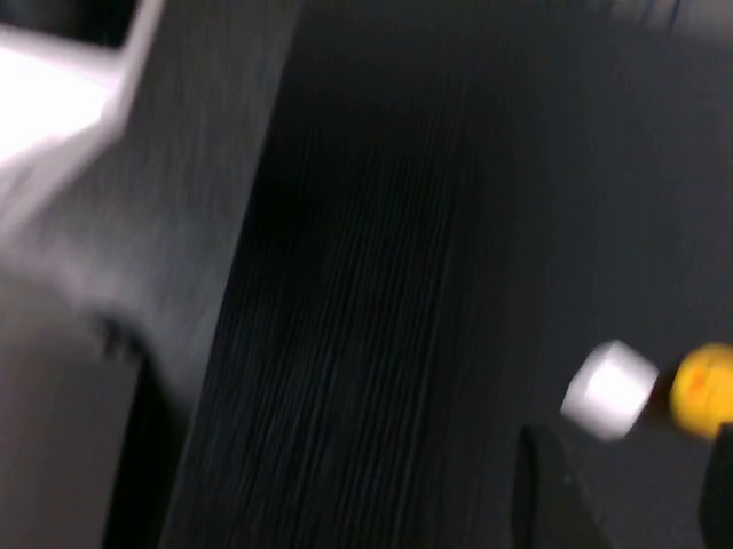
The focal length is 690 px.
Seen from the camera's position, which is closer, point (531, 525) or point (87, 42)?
point (531, 525)

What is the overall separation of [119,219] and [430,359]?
20.4cm

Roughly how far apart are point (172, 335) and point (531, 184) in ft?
0.842

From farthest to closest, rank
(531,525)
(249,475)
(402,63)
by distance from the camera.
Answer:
(402,63) → (249,475) → (531,525)

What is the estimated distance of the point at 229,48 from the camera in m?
0.454

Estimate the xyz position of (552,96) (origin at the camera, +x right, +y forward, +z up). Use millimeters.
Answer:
(138, 493, 132)

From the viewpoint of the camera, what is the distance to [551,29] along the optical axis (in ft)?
1.661

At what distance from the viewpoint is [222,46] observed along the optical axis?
45.4 centimetres

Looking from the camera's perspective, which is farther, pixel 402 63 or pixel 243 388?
pixel 402 63

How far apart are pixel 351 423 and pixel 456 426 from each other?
0.064 metres

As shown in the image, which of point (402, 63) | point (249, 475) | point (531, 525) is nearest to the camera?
point (531, 525)

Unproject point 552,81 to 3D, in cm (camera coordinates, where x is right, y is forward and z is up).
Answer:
(13.9, 49.6, 14.3)

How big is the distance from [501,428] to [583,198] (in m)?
0.174

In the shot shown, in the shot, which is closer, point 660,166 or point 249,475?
point 249,475

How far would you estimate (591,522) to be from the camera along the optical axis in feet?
0.275

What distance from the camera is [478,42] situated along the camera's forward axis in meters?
0.492

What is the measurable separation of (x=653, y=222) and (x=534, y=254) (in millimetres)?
96

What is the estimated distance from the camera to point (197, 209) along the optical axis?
16.63 inches

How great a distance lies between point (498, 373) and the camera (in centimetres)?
42.9

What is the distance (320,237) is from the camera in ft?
1.422

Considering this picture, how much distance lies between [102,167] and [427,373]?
23.2 cm

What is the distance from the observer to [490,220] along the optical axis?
18.15 inches

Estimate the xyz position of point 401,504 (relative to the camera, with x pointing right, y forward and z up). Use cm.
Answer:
(2.5, 39.4, -12.7)
